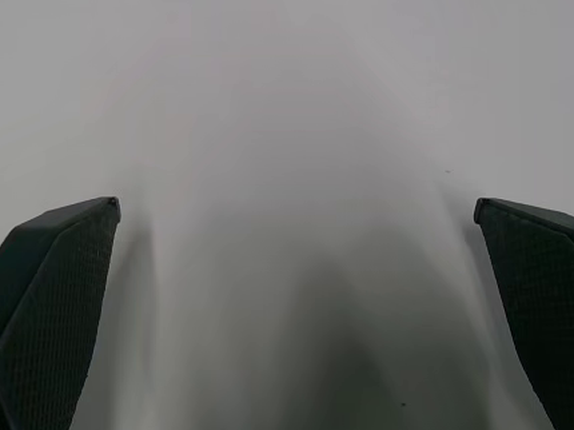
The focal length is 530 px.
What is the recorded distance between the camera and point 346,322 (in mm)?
104

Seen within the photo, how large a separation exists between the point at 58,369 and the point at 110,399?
0.03 meters

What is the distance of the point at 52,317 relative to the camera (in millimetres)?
69

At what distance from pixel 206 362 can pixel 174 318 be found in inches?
0.44

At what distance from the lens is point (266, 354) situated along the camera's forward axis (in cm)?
9.9

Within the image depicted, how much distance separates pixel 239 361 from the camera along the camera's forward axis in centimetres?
9.8

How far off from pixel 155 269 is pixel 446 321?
59 mm

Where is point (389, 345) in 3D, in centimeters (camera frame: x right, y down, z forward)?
(1.9, 2.4, 10.1)

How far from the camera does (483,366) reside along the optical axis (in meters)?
0.10

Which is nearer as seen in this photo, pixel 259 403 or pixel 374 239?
pixel 259 403

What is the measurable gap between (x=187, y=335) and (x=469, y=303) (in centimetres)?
5.5

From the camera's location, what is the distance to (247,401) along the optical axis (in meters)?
0.09

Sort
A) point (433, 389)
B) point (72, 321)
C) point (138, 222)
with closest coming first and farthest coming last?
point (72, 321) → point (433, 389) → point (138, 222)

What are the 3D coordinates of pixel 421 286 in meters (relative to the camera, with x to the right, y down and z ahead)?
(0.027, 0.014, 0.109)

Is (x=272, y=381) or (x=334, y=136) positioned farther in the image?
(x=334, y=136)

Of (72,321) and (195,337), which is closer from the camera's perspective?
(72,321)

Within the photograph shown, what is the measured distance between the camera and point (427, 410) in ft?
0.31

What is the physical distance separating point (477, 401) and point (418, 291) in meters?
0.02

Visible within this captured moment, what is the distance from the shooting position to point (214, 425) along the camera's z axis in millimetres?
91

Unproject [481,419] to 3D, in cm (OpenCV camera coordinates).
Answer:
(3.2, 3.4, 9.3)

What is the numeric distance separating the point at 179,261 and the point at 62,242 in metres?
0.04

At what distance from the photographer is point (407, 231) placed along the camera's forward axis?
0.12 metres

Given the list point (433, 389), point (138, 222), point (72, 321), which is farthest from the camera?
point (138, 222)
